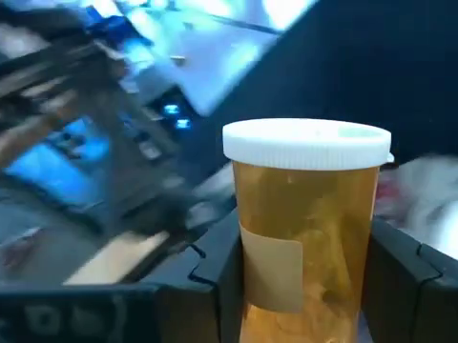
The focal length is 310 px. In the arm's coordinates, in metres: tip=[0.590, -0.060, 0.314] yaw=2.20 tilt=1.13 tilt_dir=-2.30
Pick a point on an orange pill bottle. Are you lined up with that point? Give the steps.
Orange pill bottle: pixel (306, 229)
Where the gripper would land if lowered straight down: (306, 224)
Offset right in the image ≈ 0.011 m
Offset up in the image ≈ -0.021 m
Image right, in the arm's axes = (cos(yaw), sin(yaw)) = (cos(2.20), sin(2.20)) = (-0.589, 0.808)
Image up, in the arm's axes = (-sin(yaw), cos(yaw)) = (-0.808, -0.589)
Move = offset right * image right + offset up * image up = 0.011 * (-0.589, 0.808) + (-0.021) * (-0.808, -0.589) = (0.010, 0.021) m
Goal = tip + move = (0.590, -0.060) + (0.010, 0.021) = (0.600, -0.039) m
Length of the move = sqrt(0.010^2 + 0.021^2) = 0.023 m
Lined up (within 0.02 m)? 0.023 >= 0.02, so no
